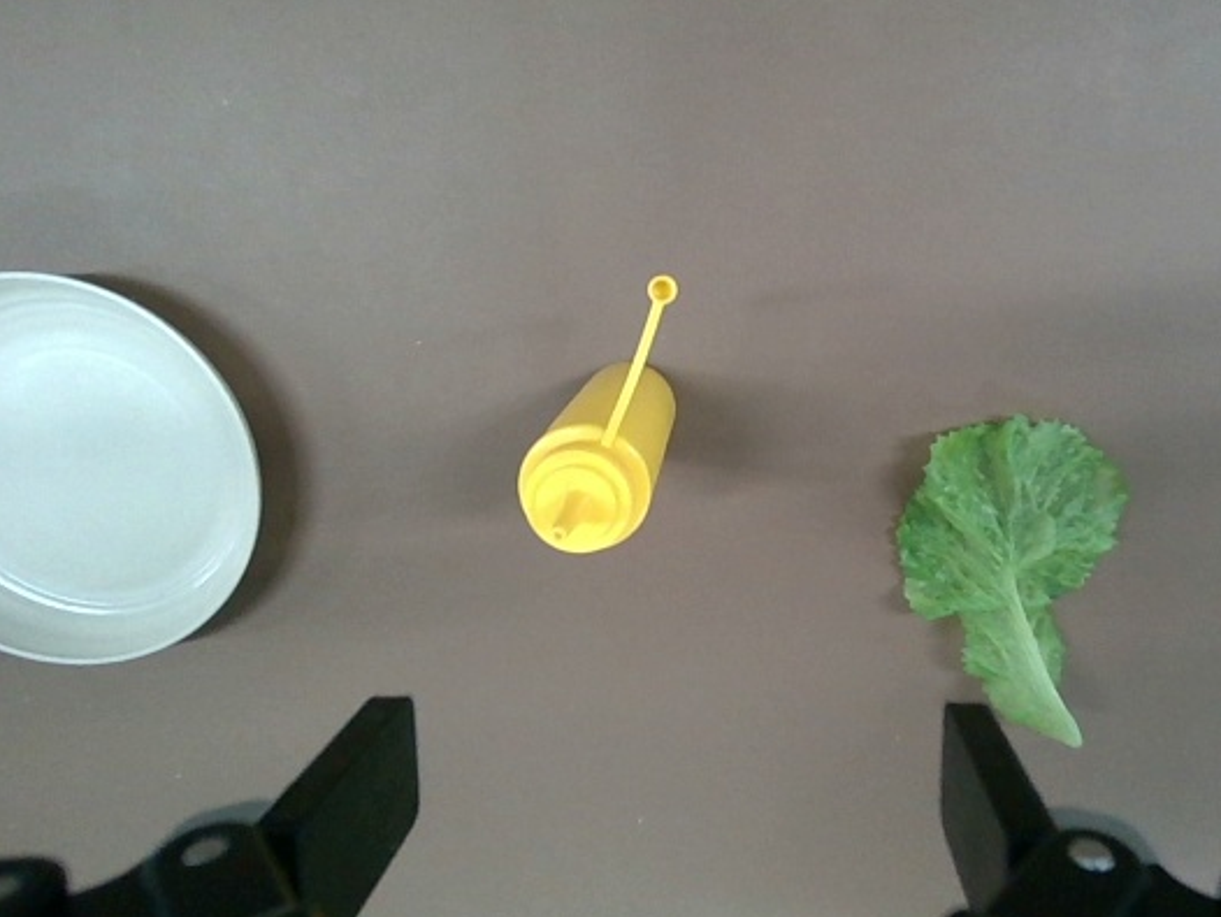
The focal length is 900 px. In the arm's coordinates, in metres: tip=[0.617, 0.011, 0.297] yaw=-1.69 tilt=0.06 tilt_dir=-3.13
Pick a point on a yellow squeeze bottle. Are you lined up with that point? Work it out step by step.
Yellow squeeze bottle: pixel (588, 474)
Going straight down, the gripper lands at: (714, 410)
Offset right in the image ≈ -0.040 m
Offset up in the image ≈ 0.007 m (measured parallel to the ground, though from here the point appears below the landing spot)
Image right, in the arm's axes = (cos(yaw), sin(yaw)) = (cos(-1.69), sin(-1.69)) = (-0.119, -0.993)
Image up, in the arm's axes = (-sin(yaw), cos(yaw)) = (0.993, -0.119)
Move = offset right * image right + offset up * image up = -0.040 * (-0.119, -0.993) + 0.007 * (0.993, -0.119) = (0.012, 0.039) m
Goal = tip + move = (0.617, 0.011) + (0.012, 0.039) = (0.629, 0.050) m
Length of the move = sqrt(0.012^2 + 0.039^2) = 0.041 m
Lined up (within 0.02 m)? 0.041 >= 0.02, so no
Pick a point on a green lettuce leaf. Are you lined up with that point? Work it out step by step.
Green lettuce leaf: pixel (1010, 518)
Going straight down, the gripper lands at: (714, 410)
Offset right in the image ≈ 0.150 m
Offset up in the image ≈ -0.056 m
Image right, in the arm's axes = (cos(yaw), sin(yaw)) = (cos(-1.69), sin(-1.69)) = (-0.119, -0.993)
Image up, in the arm's axes = (-sin(yaw), cos(yaw)) = (0.993, -0.119)
Move = offset right * image right + offset up * image up = 0.150 * (-0.119, -0.993) + (-0.056) * (0.993, -0.119) = (-0.073, -0.142) m
Goal = tip + move = (0.617, 0.011) + (-0.073, -0.142) = (0.544, -0.131) m
Length of the move = sqrt((-0.073)^2 + (-0.142)^2) = 0.160 m
Lined up (within 0.02 m)? 0.160 >= 0.02, so no
